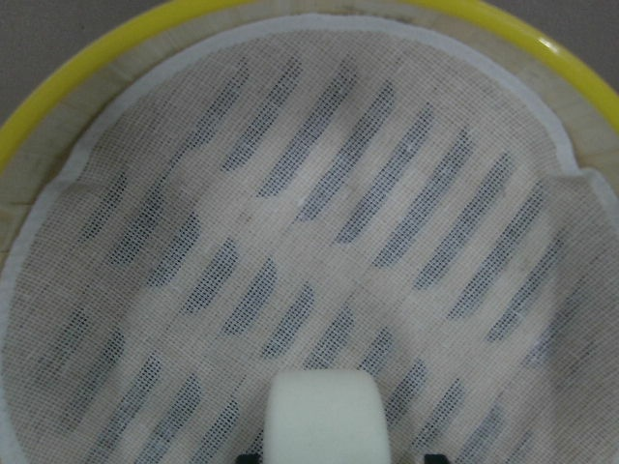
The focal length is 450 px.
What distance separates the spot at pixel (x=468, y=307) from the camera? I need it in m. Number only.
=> 0.158
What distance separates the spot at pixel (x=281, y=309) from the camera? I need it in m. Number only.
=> 0.158
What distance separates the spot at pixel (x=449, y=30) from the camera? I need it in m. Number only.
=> 0.126
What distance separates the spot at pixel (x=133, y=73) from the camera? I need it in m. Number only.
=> 0.129
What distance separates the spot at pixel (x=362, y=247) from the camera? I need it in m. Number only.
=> 0.157
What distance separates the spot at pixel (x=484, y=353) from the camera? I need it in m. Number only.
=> 0.159
